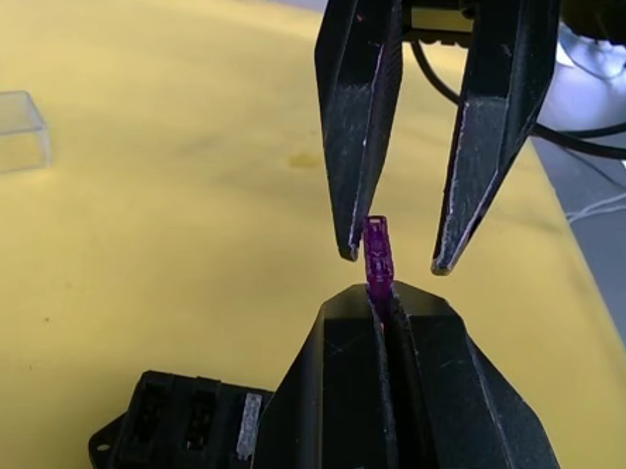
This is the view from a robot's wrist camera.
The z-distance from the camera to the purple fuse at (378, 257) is 9.0 centimeters.
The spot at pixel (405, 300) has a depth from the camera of 8.3 centimeters.
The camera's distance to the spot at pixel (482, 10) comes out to 10.6 centimeters.
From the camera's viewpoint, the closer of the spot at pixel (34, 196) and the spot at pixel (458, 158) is the spot at pixel (458, 158).
